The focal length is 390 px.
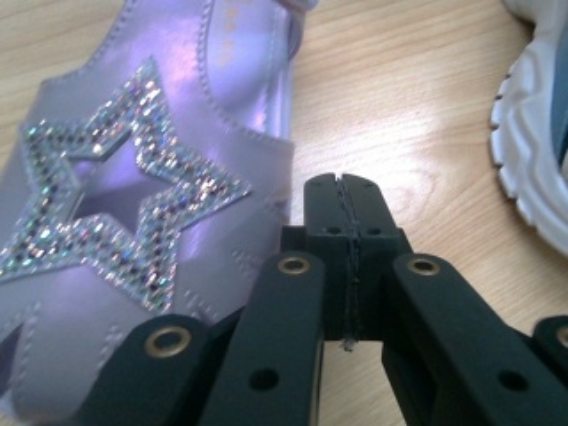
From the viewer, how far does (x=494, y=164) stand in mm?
152

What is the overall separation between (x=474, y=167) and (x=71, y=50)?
0.160m

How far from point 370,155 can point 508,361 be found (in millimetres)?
104

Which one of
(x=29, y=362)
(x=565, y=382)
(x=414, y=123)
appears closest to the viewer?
(x=565, y=382)

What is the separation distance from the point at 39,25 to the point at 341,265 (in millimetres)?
146

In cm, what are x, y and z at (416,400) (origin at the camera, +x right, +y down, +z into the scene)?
(2.4, 3.4, 6.8)

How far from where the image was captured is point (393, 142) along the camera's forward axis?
14.9cm

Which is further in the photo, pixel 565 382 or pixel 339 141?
pixel 339 141

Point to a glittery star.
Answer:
[103, 201]

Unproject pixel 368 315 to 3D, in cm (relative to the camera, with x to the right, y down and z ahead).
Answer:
(1.8, 2.2, 8.3)

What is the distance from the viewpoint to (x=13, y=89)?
137 millimetres

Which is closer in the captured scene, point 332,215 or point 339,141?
point 332,215

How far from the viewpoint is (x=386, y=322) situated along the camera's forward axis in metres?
0.081

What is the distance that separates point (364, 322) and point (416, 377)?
0.054ft

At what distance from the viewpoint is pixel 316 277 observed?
0.072 meters

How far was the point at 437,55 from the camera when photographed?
171 mm

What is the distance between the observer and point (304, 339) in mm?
57

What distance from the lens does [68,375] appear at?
8.8cm
